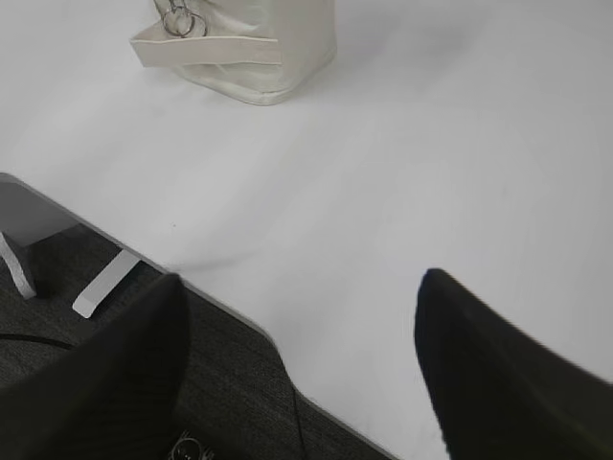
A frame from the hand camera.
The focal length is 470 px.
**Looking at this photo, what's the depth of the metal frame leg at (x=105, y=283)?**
Around 128.7cm.

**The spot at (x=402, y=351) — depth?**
Around 33.8cm.

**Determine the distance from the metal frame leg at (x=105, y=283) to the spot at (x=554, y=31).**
Around 118.9cm.

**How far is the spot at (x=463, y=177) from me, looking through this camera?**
Around 42.1cm.

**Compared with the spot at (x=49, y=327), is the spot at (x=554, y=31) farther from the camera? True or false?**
False.

